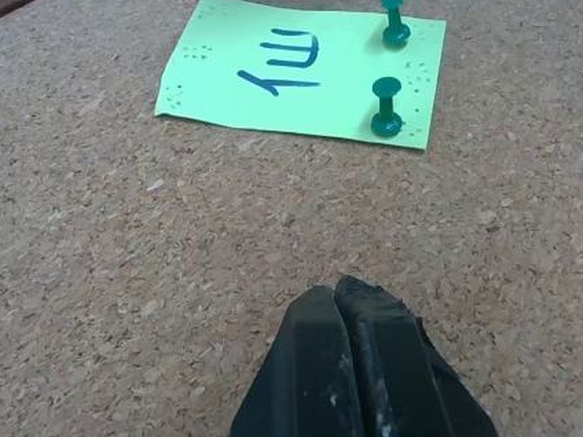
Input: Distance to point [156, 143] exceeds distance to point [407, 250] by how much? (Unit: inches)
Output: About 1.1 in.
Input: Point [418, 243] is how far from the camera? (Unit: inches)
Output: About 4.6 in.
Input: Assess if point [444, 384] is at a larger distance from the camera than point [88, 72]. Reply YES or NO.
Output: NO.
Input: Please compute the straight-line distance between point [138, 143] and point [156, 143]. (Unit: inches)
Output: About 0.2 in.
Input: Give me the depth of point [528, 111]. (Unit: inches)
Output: About 5.8 in.
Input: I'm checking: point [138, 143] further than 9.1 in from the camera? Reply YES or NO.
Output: NO.
